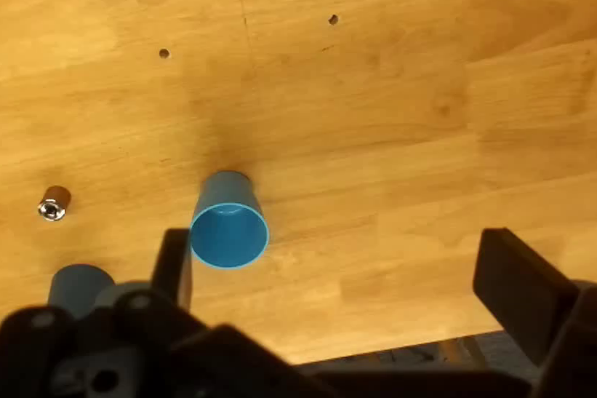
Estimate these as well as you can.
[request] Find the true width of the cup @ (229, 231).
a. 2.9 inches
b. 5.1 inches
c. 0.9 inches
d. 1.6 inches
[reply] a
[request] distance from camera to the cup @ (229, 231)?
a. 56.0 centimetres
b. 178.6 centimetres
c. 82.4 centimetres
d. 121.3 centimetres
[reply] a
